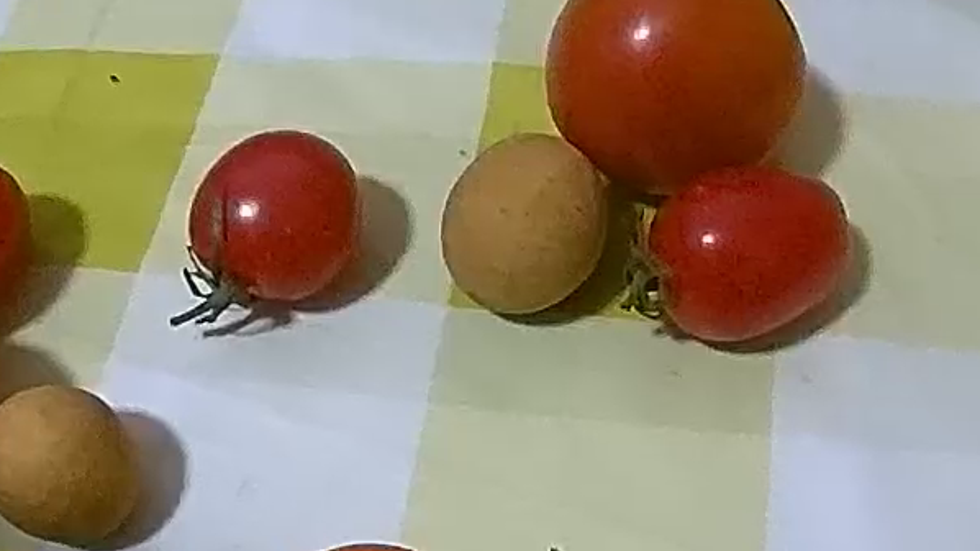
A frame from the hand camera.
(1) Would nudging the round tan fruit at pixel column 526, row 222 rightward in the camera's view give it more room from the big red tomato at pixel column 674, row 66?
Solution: No
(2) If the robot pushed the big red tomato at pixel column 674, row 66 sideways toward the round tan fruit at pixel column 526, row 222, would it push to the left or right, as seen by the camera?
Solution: Left
